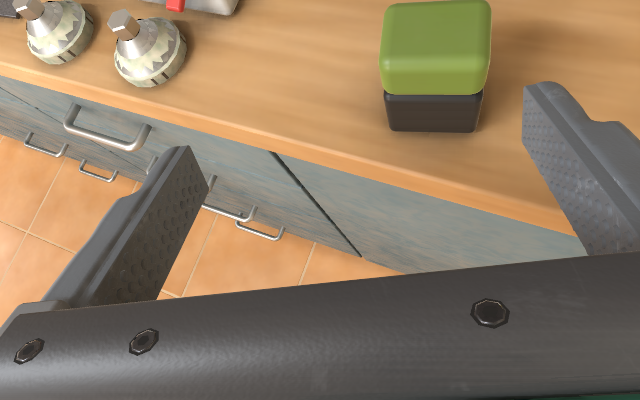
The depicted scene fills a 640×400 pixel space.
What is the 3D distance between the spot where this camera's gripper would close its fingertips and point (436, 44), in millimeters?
119

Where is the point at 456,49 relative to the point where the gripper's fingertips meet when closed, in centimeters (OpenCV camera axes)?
(6.2, -6.0, 8.2)

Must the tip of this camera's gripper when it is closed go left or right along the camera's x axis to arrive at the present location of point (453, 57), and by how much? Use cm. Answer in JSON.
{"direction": "right", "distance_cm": 6.0}

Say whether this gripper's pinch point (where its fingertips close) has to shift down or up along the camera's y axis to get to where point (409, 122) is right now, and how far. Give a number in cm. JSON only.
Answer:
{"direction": "up", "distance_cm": 3.3}

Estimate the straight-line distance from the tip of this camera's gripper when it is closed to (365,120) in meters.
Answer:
0.183

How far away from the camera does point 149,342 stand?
0.218 feet

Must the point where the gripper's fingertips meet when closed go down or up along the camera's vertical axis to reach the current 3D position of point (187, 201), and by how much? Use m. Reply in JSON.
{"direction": "down", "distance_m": 0.020}

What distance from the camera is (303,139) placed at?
335 millimetres

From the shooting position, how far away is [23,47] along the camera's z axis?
0.440 metres

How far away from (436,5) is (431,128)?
0.275 ft

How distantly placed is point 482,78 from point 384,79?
5.3 cm

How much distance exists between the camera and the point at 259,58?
1.205ft

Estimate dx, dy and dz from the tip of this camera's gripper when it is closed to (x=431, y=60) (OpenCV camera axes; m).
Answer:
(0.049, -0.055, 0.085)

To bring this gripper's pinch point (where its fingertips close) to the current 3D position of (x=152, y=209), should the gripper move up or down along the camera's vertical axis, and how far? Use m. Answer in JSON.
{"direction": "down", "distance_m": 0.022}

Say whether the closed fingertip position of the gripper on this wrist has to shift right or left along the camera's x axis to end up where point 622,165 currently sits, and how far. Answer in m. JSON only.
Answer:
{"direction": "right", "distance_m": 0.054}

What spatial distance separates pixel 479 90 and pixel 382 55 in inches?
2.37

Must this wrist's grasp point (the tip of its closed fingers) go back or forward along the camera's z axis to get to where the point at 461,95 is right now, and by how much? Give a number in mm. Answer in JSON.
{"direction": "forward", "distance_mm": 112}

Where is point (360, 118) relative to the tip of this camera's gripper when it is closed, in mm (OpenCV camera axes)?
(20, -41, 178)

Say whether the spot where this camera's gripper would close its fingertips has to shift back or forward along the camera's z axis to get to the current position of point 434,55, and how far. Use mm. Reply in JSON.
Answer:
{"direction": "forward", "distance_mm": 84}

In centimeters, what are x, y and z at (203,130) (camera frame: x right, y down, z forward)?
(-10.5, -6.3, 39.7)
